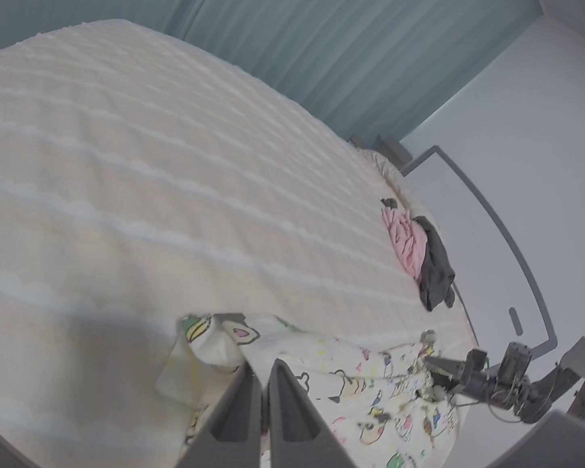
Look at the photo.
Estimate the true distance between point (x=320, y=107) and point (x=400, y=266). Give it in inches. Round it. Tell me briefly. Somewhere around 48in.
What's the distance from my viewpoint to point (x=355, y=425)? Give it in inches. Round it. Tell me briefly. Around 6in.
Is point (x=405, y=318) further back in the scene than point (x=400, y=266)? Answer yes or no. No.
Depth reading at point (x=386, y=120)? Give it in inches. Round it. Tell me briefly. Around 61in.
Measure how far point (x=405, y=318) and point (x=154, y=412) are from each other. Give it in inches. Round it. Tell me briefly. Around 18in.
